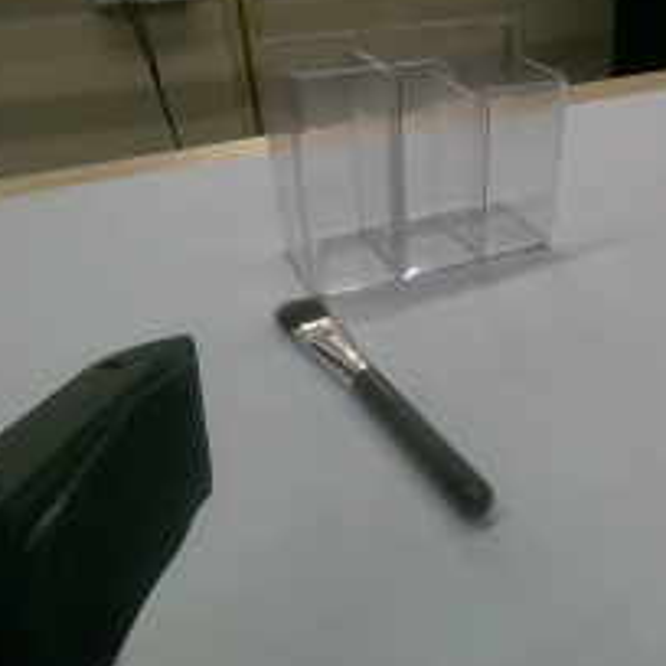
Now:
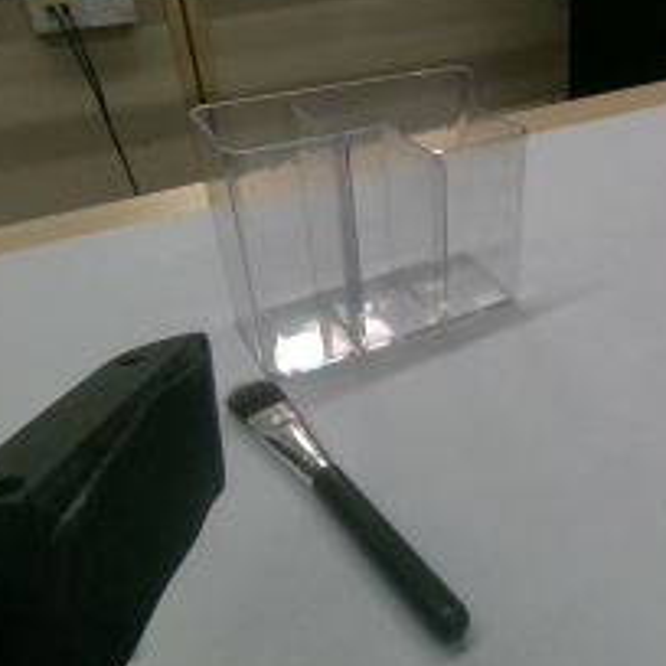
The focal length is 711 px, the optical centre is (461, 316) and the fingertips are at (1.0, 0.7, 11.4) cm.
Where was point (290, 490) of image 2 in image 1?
[331, 390]
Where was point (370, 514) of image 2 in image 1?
[406, 410]
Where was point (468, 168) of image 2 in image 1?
[511, 117]
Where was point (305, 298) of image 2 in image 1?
[352, 225]
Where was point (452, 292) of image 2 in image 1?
[489, 234]
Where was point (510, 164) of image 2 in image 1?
[552, 116]
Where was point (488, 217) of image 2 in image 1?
[527, 168]
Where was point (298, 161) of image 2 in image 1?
[353, 99]
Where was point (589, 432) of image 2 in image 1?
[614, 359]
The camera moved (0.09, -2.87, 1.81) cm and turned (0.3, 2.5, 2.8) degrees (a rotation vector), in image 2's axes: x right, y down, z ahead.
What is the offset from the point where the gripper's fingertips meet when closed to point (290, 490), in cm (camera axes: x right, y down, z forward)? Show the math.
In image 1: (331, 390)
Lens distortion: small
With the camera's turn undone = (331, 390) rotated by (-0.3, -2.5, -2.8) degrees = (303, 402)
Disparity in y = 402 - 490 = -88 px
Pixels from centre = 402 - 316 = 86 px
Depth = (focal length * move down - pixels from centre * move ahead) / disparity = (711 * (-2.87) - 86 * 1.81) / (-88) = (-2040.57 - 155.66) / (-88) = -2196.23 / (-88) = 25.0 cm
Right of the camera = (x - centre x) * depth / focal length = (290 - 461) * 25.0 / 711 = -6.0 cm
Down from the camera = (y - centre y) * depth / focal length = (490 - 316) * 25.0 / 711 = 6.1 cm
From the fingertips = (right, down, depth) - fingertips = (-6.0, 6.1, 25.0) - (1.0, 0.7, 11.4) = (-7.0, 5.4, 13.6) cm
Between the fingers? no
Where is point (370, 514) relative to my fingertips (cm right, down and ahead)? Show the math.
In image 1: (406, 410)
Lens distortion: small
With the camera's turn undone = (406, 410) rotated by (-0.3, -2.5, -2.8) degrees = (379, 418)
Disparity in y = 418 - 514 = -96 px
Pixels from centre = 418 - 316 = 102 px
Depth = (focal length * move down - pixels from centre * move ahead) / disparity = (711 * (-2.87) - 102 * 1.81) / (-96) = (-2040.57 - 184.62) / (-96) = -2225.19 / (-96) = 23.2 cm
Right of the camera = (x - centre x) * depth / focal length = (370 - 461) * 23.2 / 711 = -3.0 cm
Down from the camera = (y - centre y) * depth / focal length = (514 - 316) * 23.2 / 711 = 6.5 cm
From the fingertips = (right, down, depth) - fingertips = (-3.0, 6.5, 23.2) - (1.0, 0.7, 11.4) = (-4.0, 5.8, 11.8) cm
Between the fingers? no
